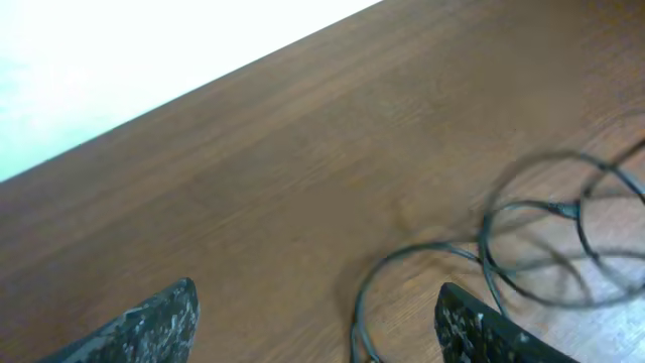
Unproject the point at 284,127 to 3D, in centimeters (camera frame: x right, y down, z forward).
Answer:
(-5.6, -8.0, 47.4)

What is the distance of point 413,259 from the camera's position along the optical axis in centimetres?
37.2

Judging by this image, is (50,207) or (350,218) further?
(50,207)

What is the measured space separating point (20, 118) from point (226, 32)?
285 mm

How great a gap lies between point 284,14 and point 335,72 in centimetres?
11.9

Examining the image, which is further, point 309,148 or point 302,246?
point 309,148

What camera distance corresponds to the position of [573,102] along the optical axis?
0.47 meters

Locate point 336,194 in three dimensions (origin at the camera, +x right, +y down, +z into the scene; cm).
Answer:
(1.6, 1.5, 41.8)

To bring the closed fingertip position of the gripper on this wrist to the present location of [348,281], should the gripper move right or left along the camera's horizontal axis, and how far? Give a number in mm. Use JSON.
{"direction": "right", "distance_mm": 28}

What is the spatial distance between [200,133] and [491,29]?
0.51m

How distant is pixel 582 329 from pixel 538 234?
0.10 meters

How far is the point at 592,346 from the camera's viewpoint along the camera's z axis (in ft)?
1.05

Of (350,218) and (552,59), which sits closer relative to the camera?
(350,218)

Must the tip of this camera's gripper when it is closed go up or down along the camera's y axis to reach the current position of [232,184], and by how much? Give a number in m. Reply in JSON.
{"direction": "up", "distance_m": 0.032}

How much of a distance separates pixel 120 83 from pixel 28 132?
0.428 feet

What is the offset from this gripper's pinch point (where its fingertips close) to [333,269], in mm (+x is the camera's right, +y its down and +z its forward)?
(12, 65, 276)

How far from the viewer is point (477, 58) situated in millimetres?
521

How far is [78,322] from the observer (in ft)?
1.18

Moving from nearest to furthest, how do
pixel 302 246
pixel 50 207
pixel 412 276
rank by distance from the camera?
pixel 412 276 → pixel 302 246 → pixel 50 207

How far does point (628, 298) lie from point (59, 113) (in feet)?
2.32

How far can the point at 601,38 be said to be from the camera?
0.53 meters

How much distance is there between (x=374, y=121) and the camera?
1.544ft

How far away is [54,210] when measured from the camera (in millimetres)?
428

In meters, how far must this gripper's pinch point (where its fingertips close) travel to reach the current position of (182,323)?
0.04

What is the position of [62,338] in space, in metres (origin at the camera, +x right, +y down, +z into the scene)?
(-0.283, 0.169, 0.351)

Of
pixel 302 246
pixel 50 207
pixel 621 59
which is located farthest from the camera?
pixel 621 59

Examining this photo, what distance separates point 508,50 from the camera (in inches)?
20.69
